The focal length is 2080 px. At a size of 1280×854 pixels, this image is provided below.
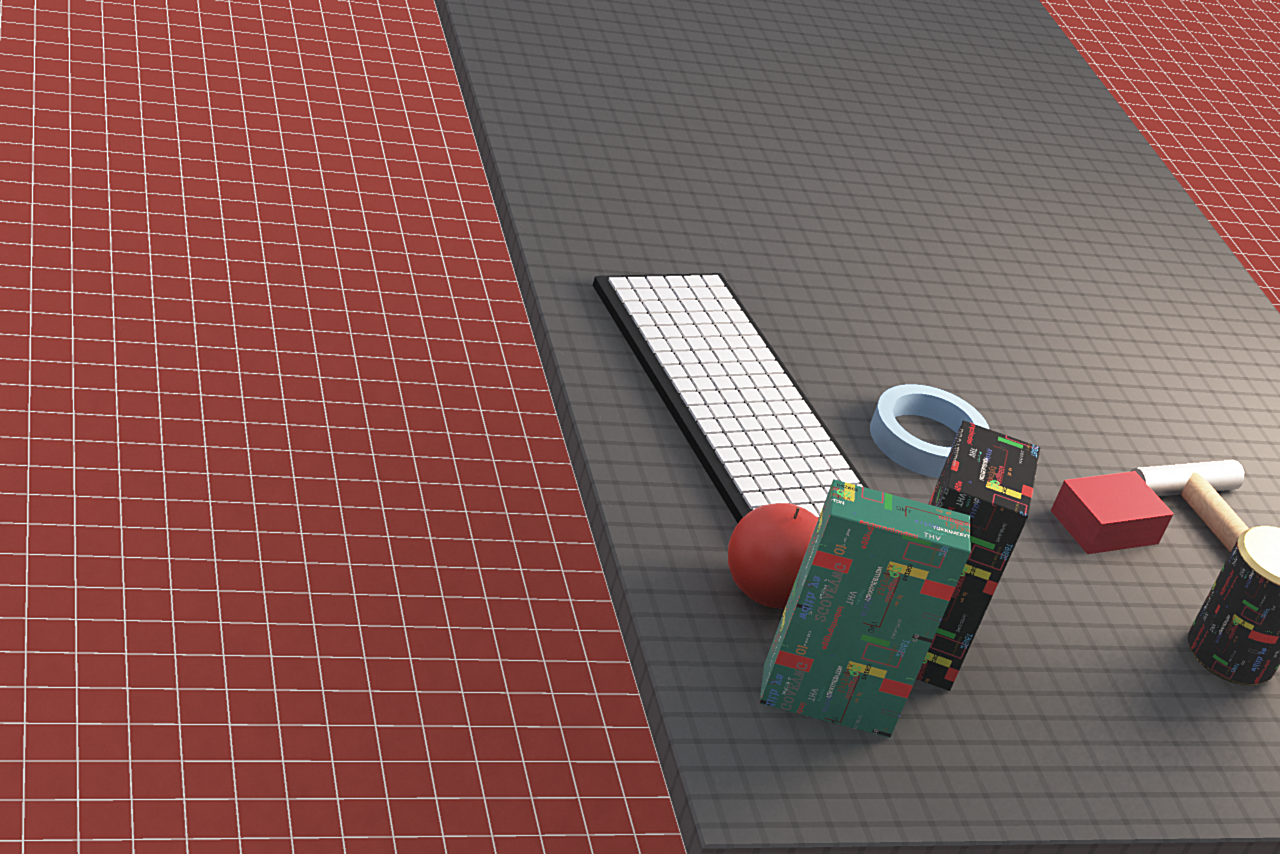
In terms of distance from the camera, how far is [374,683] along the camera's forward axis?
8.453 feet

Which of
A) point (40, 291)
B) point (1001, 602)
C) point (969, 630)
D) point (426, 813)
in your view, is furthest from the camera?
point (40, 291)

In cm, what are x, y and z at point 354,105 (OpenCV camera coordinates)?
(-51.0, -57.4, 371.1)

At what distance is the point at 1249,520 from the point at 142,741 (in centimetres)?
128.7

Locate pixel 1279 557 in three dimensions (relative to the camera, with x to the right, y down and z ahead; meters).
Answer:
(0.496, 0.101, 1.612)

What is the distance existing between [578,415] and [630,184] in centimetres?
40.5

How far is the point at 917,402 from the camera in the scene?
72.61 inches

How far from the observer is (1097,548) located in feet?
5.731

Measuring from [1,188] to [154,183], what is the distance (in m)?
0.242

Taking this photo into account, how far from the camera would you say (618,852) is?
2.450 meters

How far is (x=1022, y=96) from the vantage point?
2.447 meters

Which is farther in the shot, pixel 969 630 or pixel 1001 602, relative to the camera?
pixel 1001 602

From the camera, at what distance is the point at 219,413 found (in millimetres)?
2927

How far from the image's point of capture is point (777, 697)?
4.914 ft

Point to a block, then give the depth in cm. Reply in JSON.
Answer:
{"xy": [1111, 512], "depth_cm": 174.3}

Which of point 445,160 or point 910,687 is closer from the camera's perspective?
point 910,687

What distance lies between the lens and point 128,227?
10.630 ft

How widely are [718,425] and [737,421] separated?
0.024 metres
